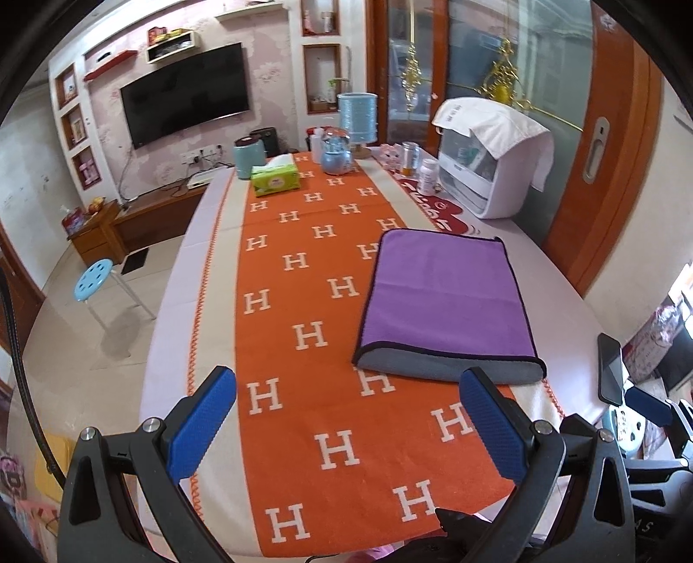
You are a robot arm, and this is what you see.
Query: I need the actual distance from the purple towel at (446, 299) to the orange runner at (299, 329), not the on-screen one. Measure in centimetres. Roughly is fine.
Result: Just about 25 centimetres.
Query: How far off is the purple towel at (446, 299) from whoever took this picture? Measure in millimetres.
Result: Roughly 435 millimetres from the viewpoint.
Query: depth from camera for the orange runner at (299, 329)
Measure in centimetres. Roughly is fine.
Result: About 41 centimetres from the camera.
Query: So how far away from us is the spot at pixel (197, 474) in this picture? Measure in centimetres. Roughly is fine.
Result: That's 25 centimetres.
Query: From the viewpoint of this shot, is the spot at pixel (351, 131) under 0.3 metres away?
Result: No.
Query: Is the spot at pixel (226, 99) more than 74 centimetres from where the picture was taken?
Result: Yes.
